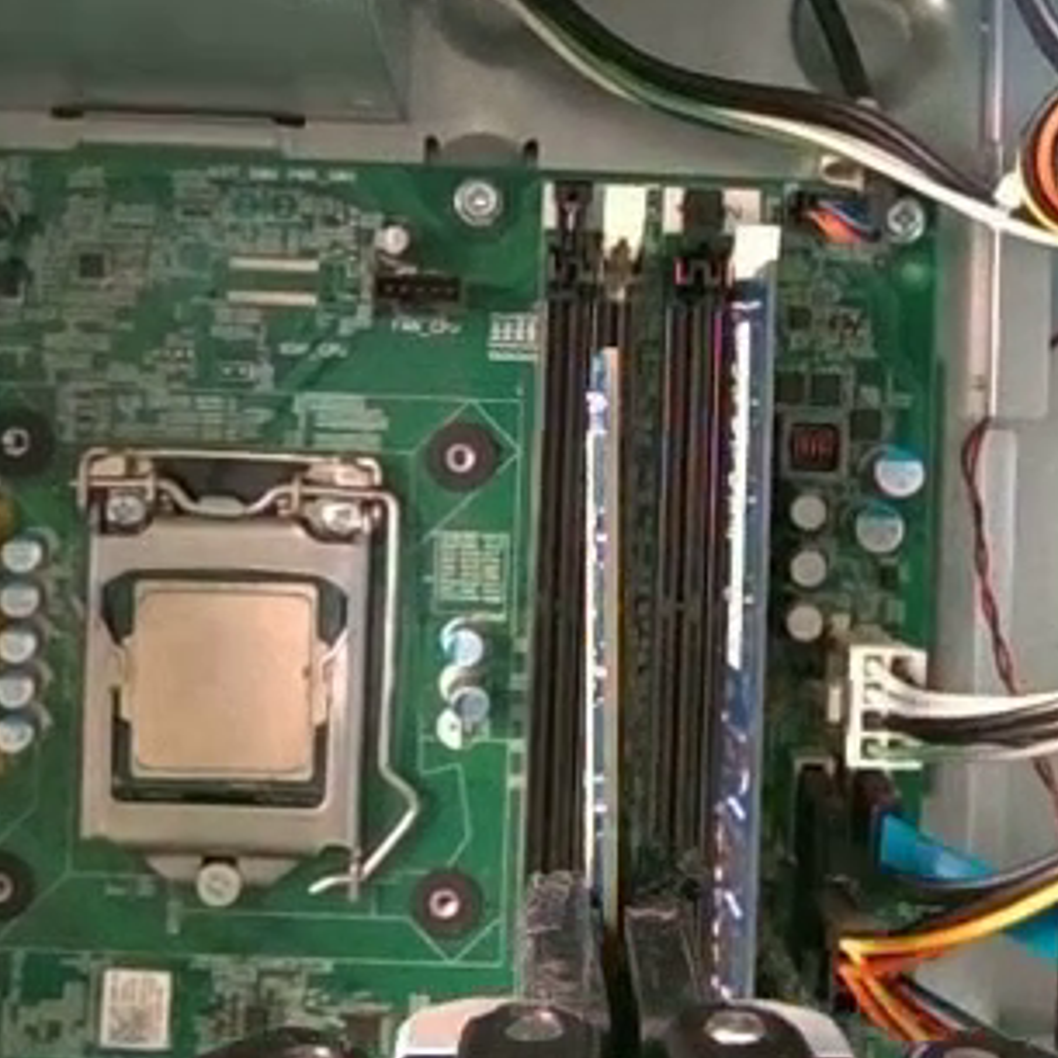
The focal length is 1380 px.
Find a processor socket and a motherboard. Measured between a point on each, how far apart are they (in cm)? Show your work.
Processor socket: at (237, 567), depth ≈ 22.8 cm
Motherboard: at (60, 556), depth ≈ 23.0 cm
Difference across the image ≈ 3.0 cm
Depth difference = 23.0 - 22.8 = 0.2 cm
Total distance = √(difference across the image² + depth difference²) = √(3.0² + 0.2²) = 3.0 cm
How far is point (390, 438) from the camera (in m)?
0.233
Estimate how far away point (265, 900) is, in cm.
23.1
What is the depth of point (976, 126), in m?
0.248
